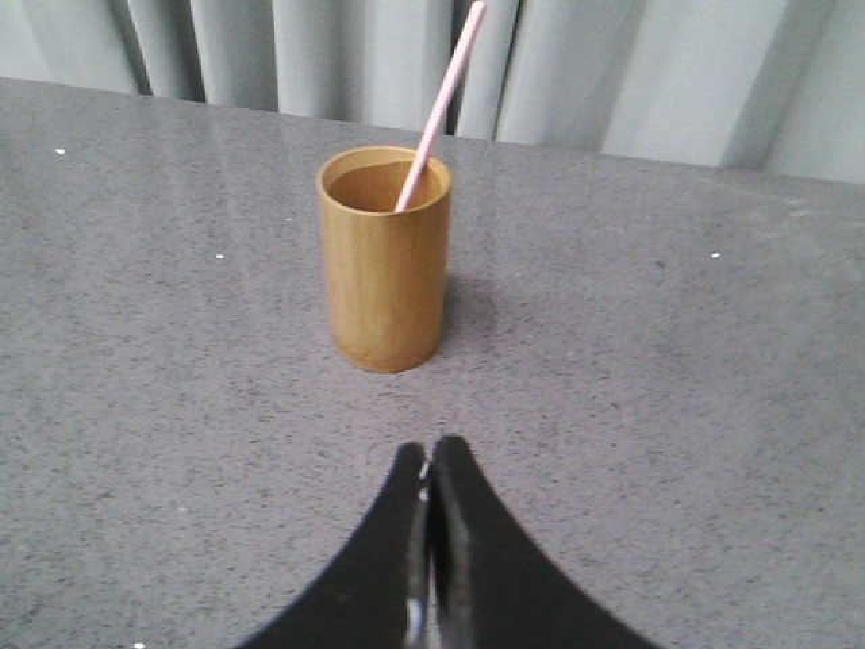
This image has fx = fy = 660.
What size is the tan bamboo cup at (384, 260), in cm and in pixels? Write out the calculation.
Real span: about 14.6 cm
Endpoints: (384, 146), (384, 371)
Span in pixels = 371 - 146 = 225 px
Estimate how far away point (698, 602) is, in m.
0.343
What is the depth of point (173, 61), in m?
0.740
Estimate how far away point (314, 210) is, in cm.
59.9
